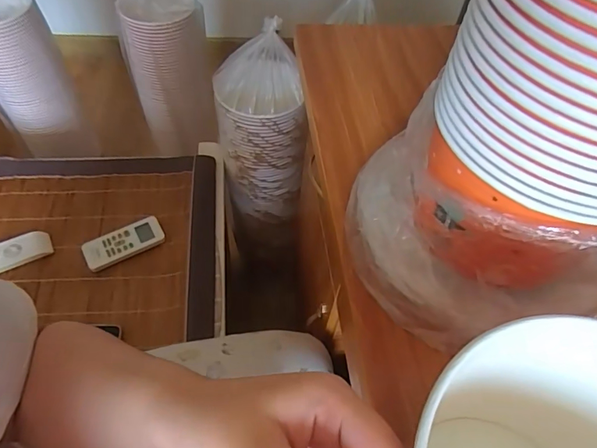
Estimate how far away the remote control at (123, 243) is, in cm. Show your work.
Opposite edges: (85, 260), (161, 226)
True size parallel to the image plane ≈ 14.3 cm
Size in pixels = √((161 - 85)² + (260 - 226)²) = 83 px
Focal length ≈ 430 px
Depth = focal length · true size / size in pixels = 430 · 14.3 / 83 = 74.1 cm
